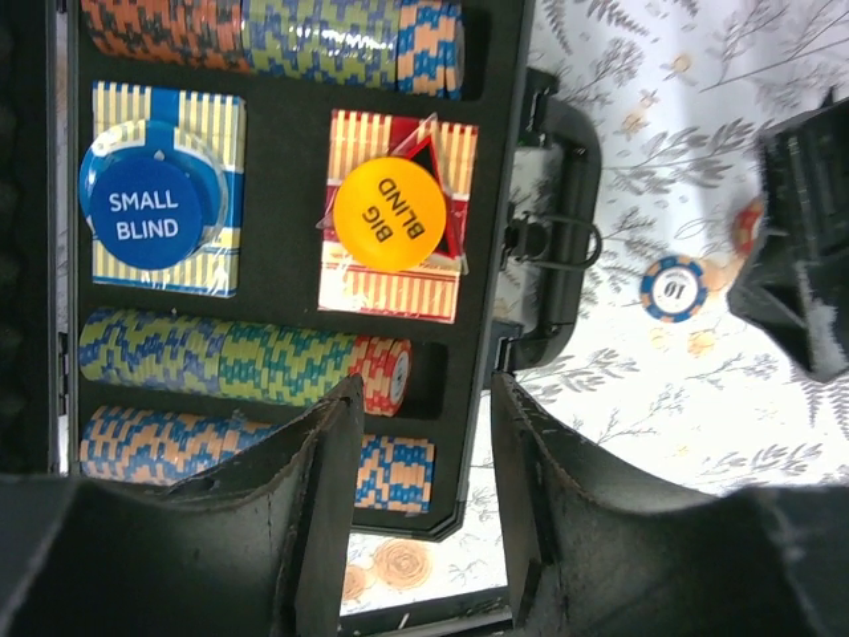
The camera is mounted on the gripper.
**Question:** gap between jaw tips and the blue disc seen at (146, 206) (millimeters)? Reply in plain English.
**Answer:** Measured from the fingertips, the blue disc seen at (146, 206) is 158mm away.

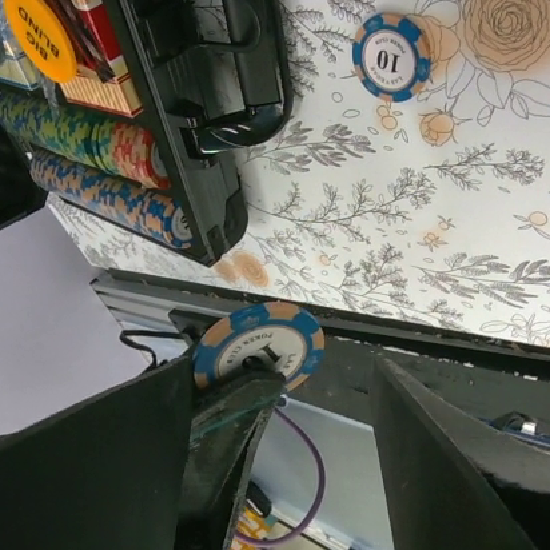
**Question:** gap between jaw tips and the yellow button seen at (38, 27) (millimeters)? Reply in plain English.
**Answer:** Measured from the fingertips, the yellow button seen at (38, 27) is 238mm away.

